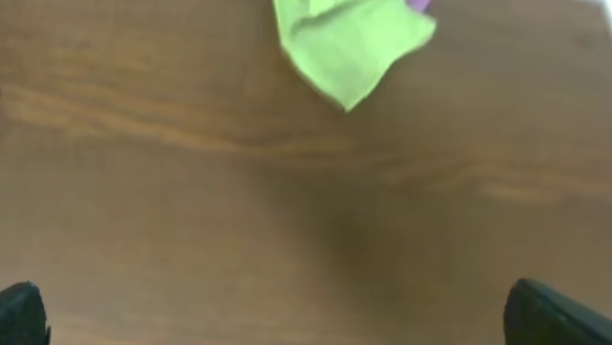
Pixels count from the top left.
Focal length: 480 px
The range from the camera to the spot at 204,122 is 45 cm.
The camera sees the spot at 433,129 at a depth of 53 cm.
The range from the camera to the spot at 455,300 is 46 cm.
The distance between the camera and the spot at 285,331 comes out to 40 cm.
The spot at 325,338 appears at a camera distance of 41 cm.
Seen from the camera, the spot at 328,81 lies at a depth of 49 cm.
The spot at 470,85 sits 57 cm from the camera.
